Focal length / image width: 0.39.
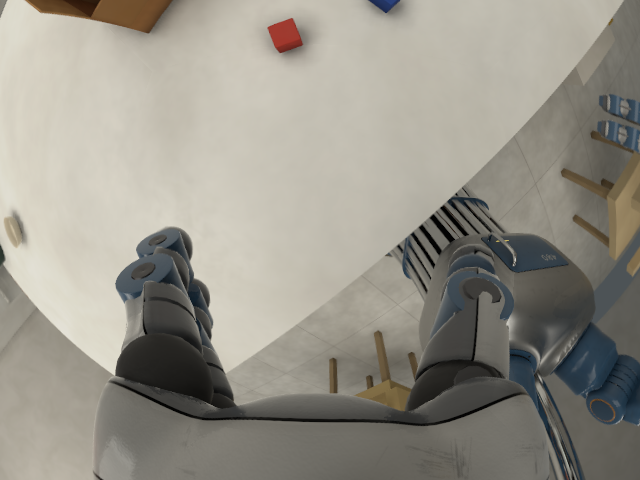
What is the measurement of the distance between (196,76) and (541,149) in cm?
167.2

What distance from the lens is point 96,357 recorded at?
2.558 ft

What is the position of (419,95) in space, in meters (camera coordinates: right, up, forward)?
(0.148, 0.215, 0.307)

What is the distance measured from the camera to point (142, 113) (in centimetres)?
31.4

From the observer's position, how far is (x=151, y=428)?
0.087 feet

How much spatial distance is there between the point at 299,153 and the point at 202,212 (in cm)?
20.2

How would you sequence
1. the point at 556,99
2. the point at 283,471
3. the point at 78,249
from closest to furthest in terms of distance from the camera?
the point at 283,471, the point at 78,249, the point at 556,99

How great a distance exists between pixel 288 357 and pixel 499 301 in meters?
2.034

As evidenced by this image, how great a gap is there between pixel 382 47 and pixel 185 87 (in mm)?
304

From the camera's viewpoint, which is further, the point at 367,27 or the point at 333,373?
the point at 333,373

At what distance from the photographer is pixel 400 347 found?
1772mm

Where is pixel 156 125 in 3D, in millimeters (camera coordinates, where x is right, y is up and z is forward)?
(-277, 194, 327)

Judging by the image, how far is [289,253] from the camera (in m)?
0.444

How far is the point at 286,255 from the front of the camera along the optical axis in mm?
447

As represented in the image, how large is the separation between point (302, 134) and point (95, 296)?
78.5 centimetres

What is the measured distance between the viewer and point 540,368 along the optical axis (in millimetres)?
310

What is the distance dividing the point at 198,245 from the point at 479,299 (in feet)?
1.543

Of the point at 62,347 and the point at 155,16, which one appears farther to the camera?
the point at 62,347

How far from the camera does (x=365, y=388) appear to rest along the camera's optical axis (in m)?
2.115

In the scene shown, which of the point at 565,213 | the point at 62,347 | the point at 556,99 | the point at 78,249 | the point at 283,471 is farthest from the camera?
the point at 62,347

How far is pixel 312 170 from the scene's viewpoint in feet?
1.216

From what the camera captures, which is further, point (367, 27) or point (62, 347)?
point (62, 347)

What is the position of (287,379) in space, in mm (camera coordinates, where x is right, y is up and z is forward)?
(-300, -1287, 2037)
